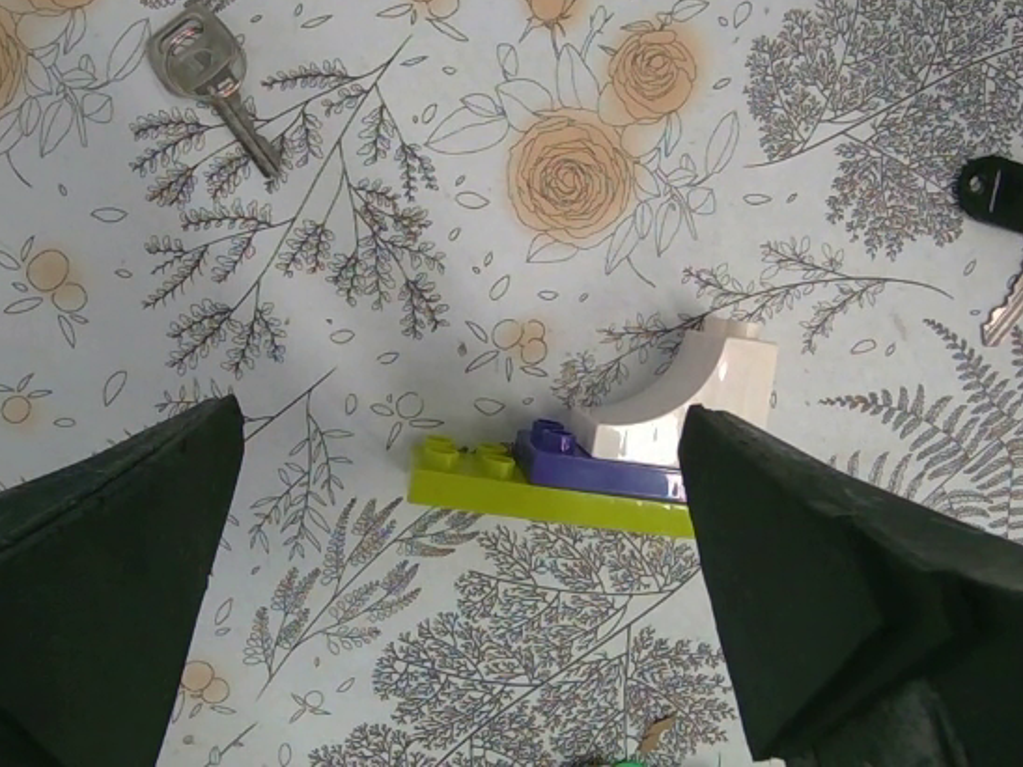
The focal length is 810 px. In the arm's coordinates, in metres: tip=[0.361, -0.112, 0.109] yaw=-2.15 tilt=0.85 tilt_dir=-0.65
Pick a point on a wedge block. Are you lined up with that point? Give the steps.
Wedge block: at (650, 430)
Going straight down, the gripper lands at: (433, 381)
Offset right in the image ≈ 0.058 m
Offset up in the image ≈ -0.010 m
Image right, in the arm's axes = (cos(yaw), sin(yaw)) = (cos(-2.15), sin(-2.15)) = (-0.547, -0.837)
Image up, in the arm's axes = (-sin(yaw), cos(yaw)) = (0.837, -0.547)
Move = offset right * image right + offset up * image up = 0.058 * (-0.547, -0.837) + (-0.010) * (0.837, -0.547) = (-0.040, -0.043) m
Goal = tip + move = (0.361, -0.112) + (-0.040, -0.043) = (0.321, -0.155) m
Distance to move = sqrt((-0.040)^2 + (-0.043)^2) = 0.059 m
Lined up (within 0.02 m)? 0.059 >= 0.02, so no
